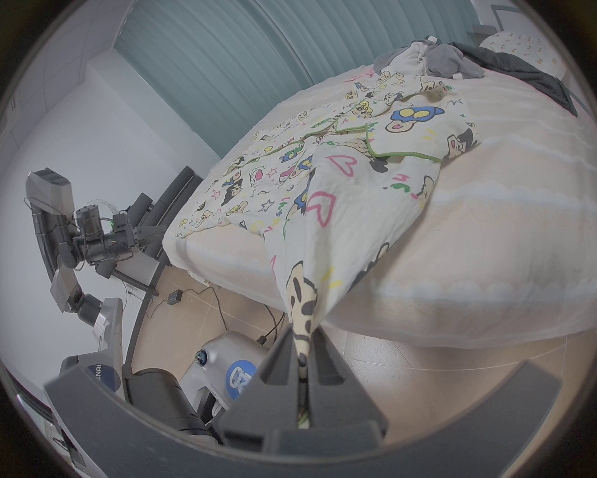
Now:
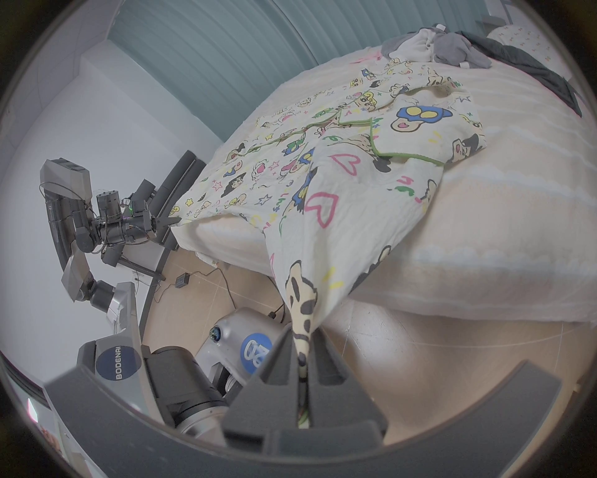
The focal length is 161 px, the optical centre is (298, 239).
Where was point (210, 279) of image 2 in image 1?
[202, 298]
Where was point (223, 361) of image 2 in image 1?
[209, 386]
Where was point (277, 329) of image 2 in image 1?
[265, 356]
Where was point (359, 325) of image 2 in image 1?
[354, 351]
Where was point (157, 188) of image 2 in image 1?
[154, 202]
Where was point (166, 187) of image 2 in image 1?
[163, 201]
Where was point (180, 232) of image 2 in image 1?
[170, 250]
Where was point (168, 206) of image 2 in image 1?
[167, 218]
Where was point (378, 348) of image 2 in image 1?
[374, 375]
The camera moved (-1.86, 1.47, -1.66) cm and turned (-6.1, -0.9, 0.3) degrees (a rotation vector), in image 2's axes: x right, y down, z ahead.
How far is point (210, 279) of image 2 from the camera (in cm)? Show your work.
Match in image 1: (202, 298)
Lens distortion: too large to triangulate
Depth ≈ 99.0 cm
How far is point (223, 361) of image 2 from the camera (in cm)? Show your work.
Match in image 1: (209, 386)
Lens distortion: too large to triangulate
Depth ≈ 34.2 cm
